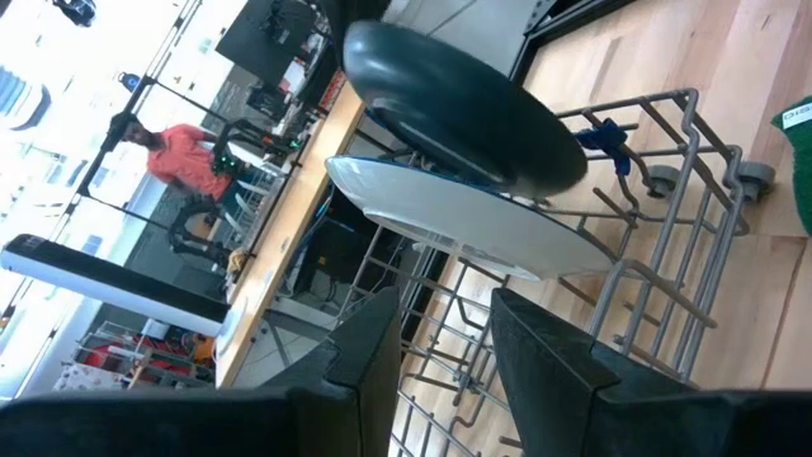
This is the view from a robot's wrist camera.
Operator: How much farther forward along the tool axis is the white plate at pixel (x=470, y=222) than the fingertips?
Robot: 113 millimetres in the pointing direction.
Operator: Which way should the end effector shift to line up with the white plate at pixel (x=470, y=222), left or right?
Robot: The answer is right.
